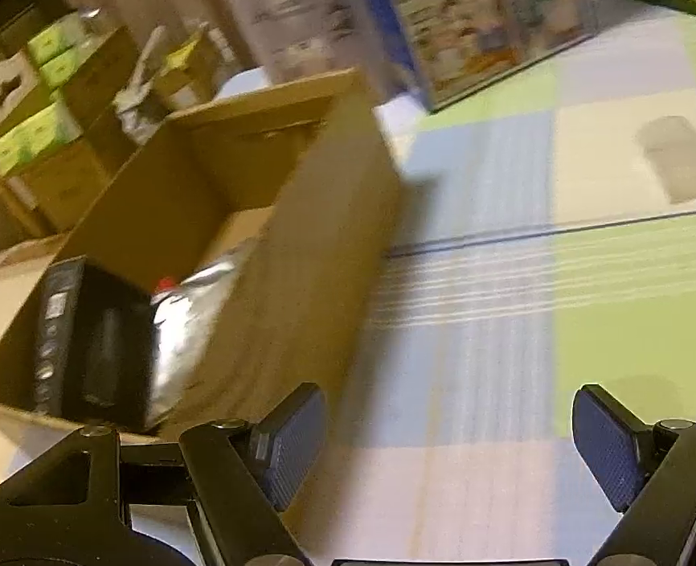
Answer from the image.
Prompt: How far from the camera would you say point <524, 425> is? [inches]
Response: 13.3

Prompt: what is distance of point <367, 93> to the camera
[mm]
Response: 473

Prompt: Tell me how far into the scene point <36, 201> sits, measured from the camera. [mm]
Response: 1397

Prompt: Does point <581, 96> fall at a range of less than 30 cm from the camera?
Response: No.

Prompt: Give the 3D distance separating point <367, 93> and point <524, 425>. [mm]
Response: 288

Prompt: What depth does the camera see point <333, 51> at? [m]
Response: 0.634

